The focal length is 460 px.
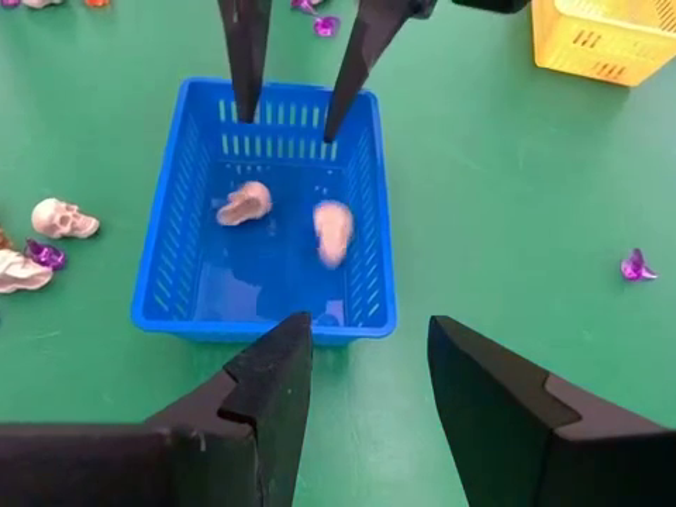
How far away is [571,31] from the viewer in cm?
36.1

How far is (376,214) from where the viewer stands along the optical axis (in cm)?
23.1

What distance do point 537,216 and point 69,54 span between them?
367 millimetres

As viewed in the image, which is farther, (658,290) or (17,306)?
(658,290)

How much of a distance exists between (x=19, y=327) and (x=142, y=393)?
0.078 metres

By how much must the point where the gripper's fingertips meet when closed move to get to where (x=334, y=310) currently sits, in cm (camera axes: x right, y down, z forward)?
(-1.0, 1.3, 15.1)

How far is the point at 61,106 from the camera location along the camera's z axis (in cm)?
31.5

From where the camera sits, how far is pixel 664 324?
0.284 meters

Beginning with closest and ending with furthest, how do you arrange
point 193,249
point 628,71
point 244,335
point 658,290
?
1. point 244,335
2. point 193,249
3. point 658,290
4. point 628,71

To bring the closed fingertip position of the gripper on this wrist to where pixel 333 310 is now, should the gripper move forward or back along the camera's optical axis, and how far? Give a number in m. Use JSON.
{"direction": "forward", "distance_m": 0.151}

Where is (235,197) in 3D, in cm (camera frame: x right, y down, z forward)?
(-6.2, -3.4, 27.4)

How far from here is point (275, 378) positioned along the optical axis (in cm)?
7.1

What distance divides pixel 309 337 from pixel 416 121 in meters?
0.288

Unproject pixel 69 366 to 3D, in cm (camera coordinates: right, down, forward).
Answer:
(-13.8, 5.8, 22.8)

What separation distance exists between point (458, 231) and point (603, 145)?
0.160m

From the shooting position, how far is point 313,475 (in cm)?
21.7

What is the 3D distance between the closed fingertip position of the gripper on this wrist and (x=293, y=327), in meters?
0.023

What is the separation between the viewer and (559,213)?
0.321 meters

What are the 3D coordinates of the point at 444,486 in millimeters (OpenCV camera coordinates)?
(52, 113, 220)

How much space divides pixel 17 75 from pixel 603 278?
0.433 m

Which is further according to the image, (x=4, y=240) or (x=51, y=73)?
(x=51, y=73)

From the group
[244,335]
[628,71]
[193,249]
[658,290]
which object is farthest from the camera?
[628,71]

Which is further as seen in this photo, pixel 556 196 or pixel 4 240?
pixel 556 196

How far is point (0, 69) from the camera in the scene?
326 millimetres

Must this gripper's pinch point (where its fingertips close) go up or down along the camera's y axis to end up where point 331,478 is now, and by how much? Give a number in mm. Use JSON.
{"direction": "down", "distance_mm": 89}

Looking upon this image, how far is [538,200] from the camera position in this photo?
1.065 ft

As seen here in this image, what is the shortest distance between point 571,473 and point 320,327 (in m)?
0.148
